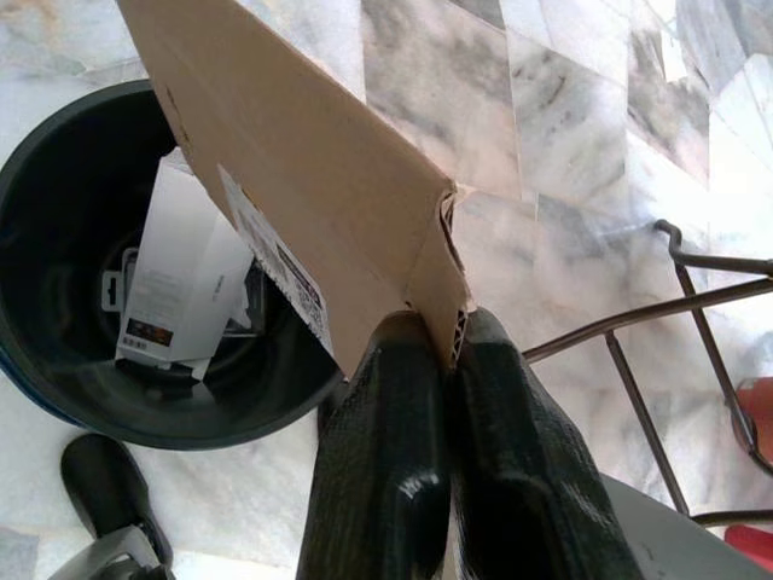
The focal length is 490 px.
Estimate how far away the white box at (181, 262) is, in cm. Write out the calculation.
Actual size ≈ 10.3 cm
Opposite edges: (139, 252), (244, 278)
Size in pixels = sqrt((244 - 139)^2 + (278 - 252)^2) = 108 px
Distance = focal length * actual size / size in pixels = 490 * 10.3 / 108 = 46.7 cm
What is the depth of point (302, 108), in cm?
11.1
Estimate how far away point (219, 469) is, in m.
0.617
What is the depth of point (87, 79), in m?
0.629
